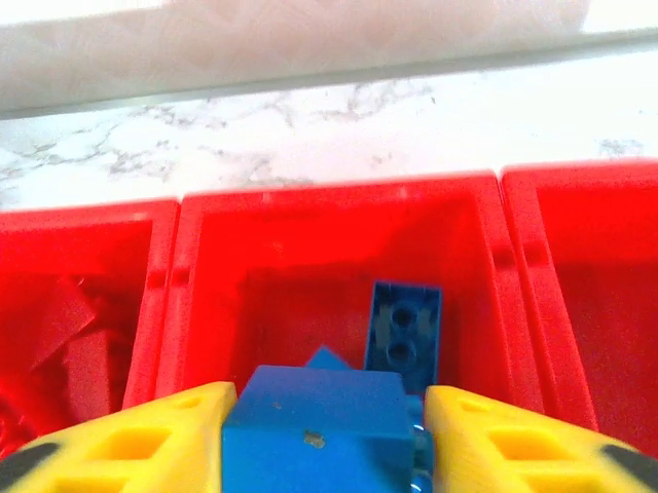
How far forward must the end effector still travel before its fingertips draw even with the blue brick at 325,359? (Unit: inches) About 2.7 inches
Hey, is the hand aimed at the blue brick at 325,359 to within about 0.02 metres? No
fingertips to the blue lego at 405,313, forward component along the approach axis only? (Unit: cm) About 8.7 centimetres
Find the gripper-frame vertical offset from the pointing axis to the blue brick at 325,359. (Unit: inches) Down: 1.7 inches
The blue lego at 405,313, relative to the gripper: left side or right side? Right
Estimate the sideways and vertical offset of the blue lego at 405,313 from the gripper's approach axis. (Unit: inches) Right: 1.3 inches / down: 1.3 inches
